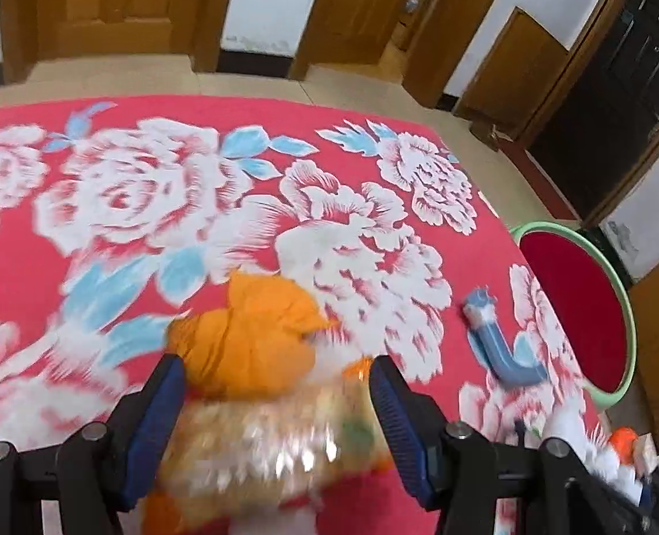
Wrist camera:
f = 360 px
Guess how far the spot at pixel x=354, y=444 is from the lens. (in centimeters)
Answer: 12.2cm
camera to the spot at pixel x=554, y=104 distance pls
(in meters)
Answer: 2.081m
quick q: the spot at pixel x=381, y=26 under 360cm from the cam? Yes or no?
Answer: yes
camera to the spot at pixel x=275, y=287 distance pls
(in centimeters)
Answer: 15.8cm
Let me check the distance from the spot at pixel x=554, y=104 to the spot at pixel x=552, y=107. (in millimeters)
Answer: 34mm
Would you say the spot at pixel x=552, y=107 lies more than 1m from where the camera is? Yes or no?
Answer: yes
